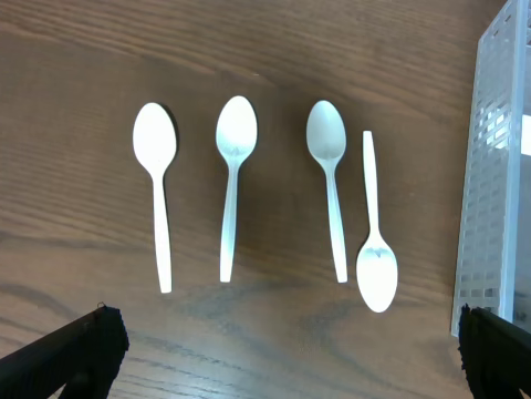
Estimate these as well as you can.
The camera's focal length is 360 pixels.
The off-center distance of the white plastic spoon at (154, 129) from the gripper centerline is 12.1 cm left.
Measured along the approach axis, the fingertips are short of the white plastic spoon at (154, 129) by 24.9 cm.
